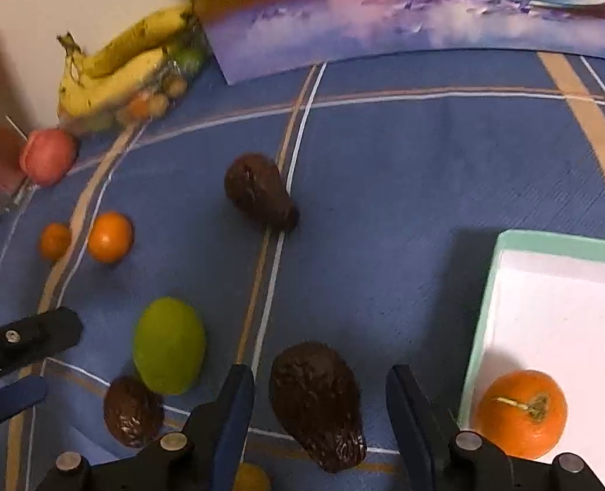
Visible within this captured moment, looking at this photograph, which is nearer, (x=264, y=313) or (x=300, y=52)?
(x=264, y=313)

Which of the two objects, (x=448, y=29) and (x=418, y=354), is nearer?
(x=418, y=354)

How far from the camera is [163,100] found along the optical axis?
1.106 feet

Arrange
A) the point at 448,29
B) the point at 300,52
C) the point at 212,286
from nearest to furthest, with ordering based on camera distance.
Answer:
the point at 212,286 → the point at 448,29 → the point at 300,52

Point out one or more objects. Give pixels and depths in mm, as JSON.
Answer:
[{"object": "tray", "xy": [479, 348], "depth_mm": 117}, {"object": "dark avocado", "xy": [317, 405], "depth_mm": 127}]

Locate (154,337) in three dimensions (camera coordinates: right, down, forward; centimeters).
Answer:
(-7.3, 4.4, 16.2)

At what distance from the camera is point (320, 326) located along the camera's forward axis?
171 mm

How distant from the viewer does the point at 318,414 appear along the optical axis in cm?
12.6

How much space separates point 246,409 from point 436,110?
21.2cm

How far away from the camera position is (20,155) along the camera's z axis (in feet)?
1.31

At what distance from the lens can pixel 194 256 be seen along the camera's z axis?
0.732 feet

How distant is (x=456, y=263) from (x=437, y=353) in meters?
0.04

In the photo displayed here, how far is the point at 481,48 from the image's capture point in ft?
0.81

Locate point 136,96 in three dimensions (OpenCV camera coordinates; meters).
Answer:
(-0.179, -0.164, 0.337)

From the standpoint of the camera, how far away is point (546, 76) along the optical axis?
0.21m

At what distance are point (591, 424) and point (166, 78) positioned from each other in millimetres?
434

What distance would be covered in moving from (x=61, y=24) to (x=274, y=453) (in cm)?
56.1

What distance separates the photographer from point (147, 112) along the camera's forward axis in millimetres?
351
